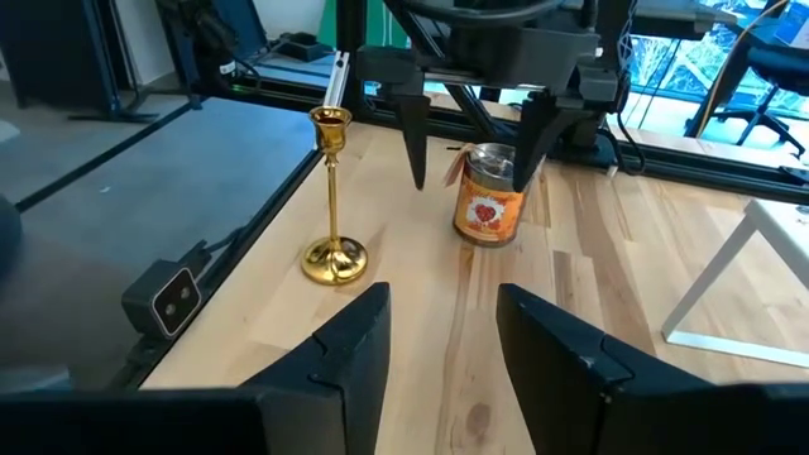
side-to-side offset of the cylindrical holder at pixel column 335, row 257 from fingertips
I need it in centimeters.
8.8 centimeters left
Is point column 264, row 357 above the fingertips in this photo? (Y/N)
N
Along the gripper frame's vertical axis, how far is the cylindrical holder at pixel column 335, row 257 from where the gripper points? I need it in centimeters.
11.6 centimeters down
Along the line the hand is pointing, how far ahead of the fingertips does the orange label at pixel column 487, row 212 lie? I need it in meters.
0.315 meters
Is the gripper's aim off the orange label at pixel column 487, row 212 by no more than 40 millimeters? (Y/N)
N
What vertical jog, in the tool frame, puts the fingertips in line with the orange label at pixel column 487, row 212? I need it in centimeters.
8.2 centimeters down
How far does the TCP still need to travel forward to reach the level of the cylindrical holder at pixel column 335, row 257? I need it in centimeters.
27.6 centimeters
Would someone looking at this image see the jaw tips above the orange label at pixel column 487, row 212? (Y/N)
N
